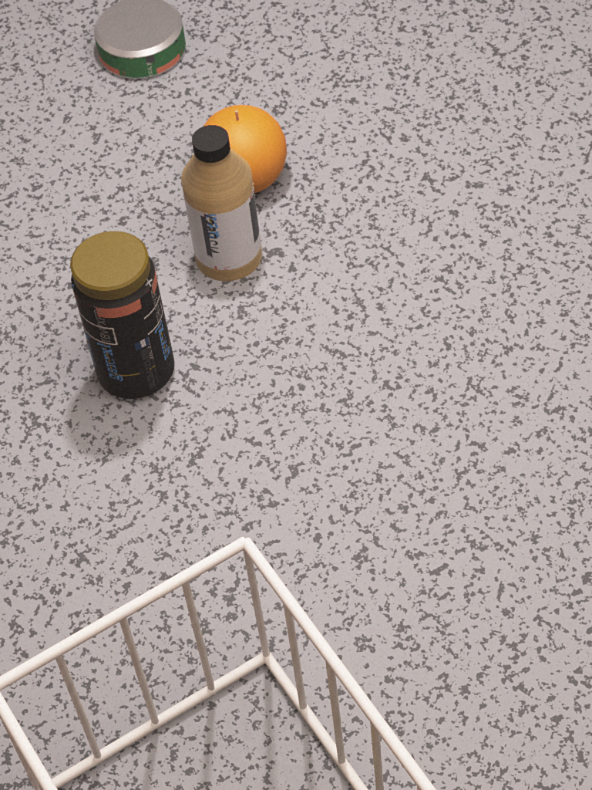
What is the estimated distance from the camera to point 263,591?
4.215 ft

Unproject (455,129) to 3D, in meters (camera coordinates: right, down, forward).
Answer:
(0.146, -0.243, 1.558)

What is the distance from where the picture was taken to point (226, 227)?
1415mm

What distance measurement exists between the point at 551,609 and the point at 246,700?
9.24 inches

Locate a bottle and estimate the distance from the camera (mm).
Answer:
(221, 207), 1395 mm

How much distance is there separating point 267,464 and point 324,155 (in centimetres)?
34.0

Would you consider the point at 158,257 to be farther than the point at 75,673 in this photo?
Yes

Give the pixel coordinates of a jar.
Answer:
(122, 314)

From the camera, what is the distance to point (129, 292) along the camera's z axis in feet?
4.25

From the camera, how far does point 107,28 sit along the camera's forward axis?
1621mm

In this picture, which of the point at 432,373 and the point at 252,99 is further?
the point at 252,99

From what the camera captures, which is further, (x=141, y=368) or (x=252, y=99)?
(x=252, y=99)

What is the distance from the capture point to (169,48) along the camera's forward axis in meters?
1.61

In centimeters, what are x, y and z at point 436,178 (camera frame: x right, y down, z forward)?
(12.6, -19.3, 152.3)

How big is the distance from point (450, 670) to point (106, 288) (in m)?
0.38

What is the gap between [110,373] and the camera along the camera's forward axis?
4.498 ft

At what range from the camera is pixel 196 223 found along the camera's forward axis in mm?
1420

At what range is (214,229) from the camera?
1416 mm

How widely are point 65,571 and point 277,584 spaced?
0.27 meters
